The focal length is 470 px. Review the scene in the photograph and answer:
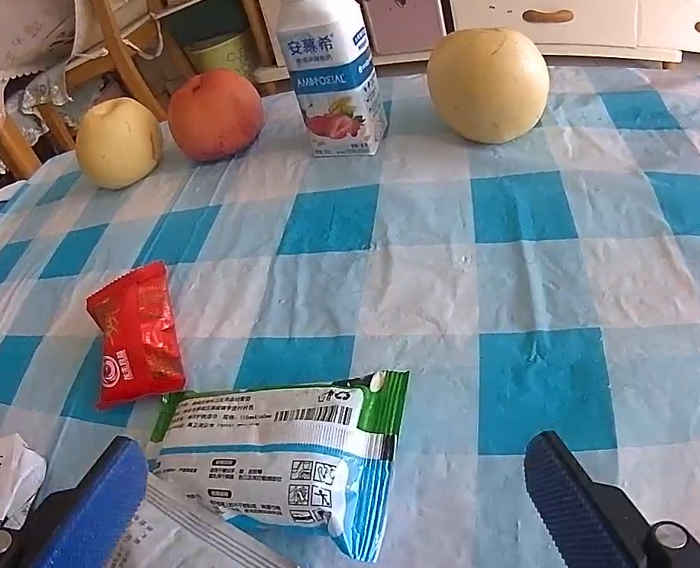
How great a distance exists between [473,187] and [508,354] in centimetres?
11.6

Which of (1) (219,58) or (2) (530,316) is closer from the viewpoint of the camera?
(2) (530,316)

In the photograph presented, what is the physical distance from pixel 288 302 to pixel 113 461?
0.509ft

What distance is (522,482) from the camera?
0.504ft

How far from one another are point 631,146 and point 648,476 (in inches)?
8.61

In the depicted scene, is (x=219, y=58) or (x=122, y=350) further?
(x=219, y=58)

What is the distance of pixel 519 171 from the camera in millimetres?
269

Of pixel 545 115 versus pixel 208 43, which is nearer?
pixel 545 115

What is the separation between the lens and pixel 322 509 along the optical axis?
0.453 feet

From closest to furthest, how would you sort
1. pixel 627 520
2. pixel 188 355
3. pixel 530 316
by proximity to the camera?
pixel 627 520 → pixel 530 316 → pixel 188 355

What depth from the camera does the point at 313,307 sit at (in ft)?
0.77

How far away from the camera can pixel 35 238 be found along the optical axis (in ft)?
1.24

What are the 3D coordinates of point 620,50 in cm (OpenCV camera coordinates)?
(79.0, -69.2, 108.4)

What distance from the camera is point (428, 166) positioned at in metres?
0.29

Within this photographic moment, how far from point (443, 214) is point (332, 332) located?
0.309ft

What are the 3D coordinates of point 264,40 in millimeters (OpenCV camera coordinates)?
(-266, -780, 1337)

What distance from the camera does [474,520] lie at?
0.488 ft

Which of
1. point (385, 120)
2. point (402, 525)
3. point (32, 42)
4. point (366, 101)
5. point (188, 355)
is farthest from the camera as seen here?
point (32, 42)

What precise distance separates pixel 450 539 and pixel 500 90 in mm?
238

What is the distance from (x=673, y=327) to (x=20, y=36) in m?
1.70

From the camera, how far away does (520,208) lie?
0.25 metres

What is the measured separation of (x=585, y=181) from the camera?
25.1 centimetres

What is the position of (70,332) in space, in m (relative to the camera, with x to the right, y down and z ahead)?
(-0.184, 0.030, 0.269)
